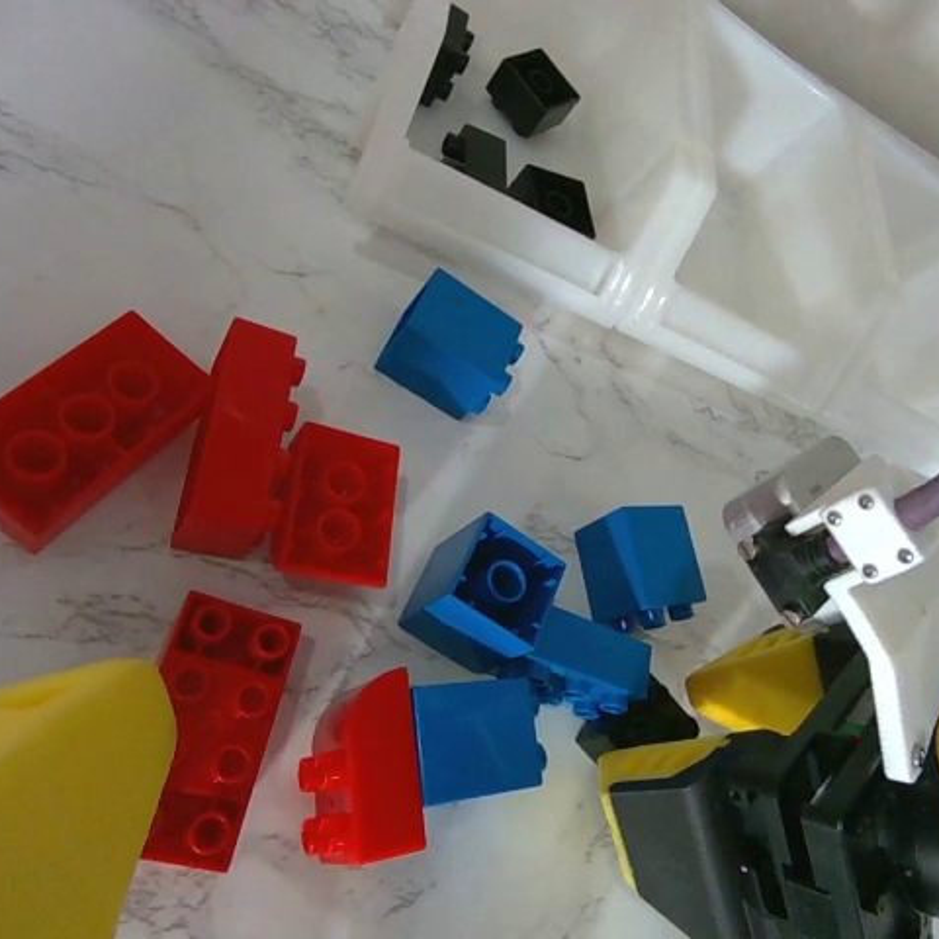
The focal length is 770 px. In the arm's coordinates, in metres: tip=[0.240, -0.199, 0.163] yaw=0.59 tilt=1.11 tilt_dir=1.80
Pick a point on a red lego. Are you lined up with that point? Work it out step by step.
Red lego: pixel (34, 460)
Going straight down, the gripper lands at: (259, 778)
Offset right in the image ~ -0.068 m
Offset up in the image ~ 0.071 m
Image right, in the arm's axes = (cos(yaw), sin(yaw)) = (cos(0.59), sin(0.59)) = (0.831, 0.556)
Image up, in the arm's axes = (-sin(yaw), cos(yaw)) = (-0.556, 0.831)
Move = offset right * image right + offset up * image up = -0.068 * (0.831, 0.556) + 0.071 * (-0.556, 0.831) = (-0.096, 0.021) m
New position = tip + move = (0.240, -0.199) + (-0.096, 0.021) = (0.144, -0.178) m
Length of the move = sqrt((-0.096)**2 + 0.021**2) = 0.098 m
Lined up (within 0.02 m)? 0.098 >= 0.02, so no
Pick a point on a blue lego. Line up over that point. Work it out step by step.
Blue lego: pixel (452, 347)
Going straight down, the gripper lands at: (259, 778)
Offset right in the image ~ 0.038 m
Offset up in the image ~ 0.142 m
Image right, in the arm's axes = (cos(yaw), sin(yaw)) = (cos(0.59), sin(0.59)) = (0.831, 0.556)
Image up, in the arm's axes = (-sin(yaw), cos(yaw)) = (-0.556, 0.831)
Move = offset right * image right + offset up * image up = 0.038 * (0.831, 0.556) + 0.142 * (-0.556, 0.831) = (-0.047, 0.139) m
New position = tip + move = (0.240, -0.199) + (-0.047, 0.139) = (0.193, -0.060) m
Length of the move = sqrt((-0.047)**2 + 0.139**2) = 0.147 m
Already lined up (within 0.02 m)? 0.147 >= 0.02, so no
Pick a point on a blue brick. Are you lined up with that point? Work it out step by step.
Blue brick: pixel (474, 724)
Going straight down, the gripper lands at: (259, 778)
Offset right in the image ~ 0.055 m
Offset up in the image ~ 0.017 m
Image right, in the arm's axes = (cos(yaw), sin(yaw)) = (cos(0.59), sin(0.59)) = (0.831, 0.556)
Image up, in the arm's axes = (-sin(yaw), cos(yaw)) = (-0.556, 0.831)
Move = offset right * image right + offset up * image up = 0.055 * (0.831, 0.556) + 0.017 * (-0.556, 0.831) = (0.036, 0.045) m
New position = tip + move = (0.240, -0.199) + (0.036, 0.045) = (0.276, -0.154) m
Length of the move = sqrt(0.036**2 + 0.045**2) = 0.058 m
Lined up (within 0.02 m)? 0.058 >= 0.02, so no
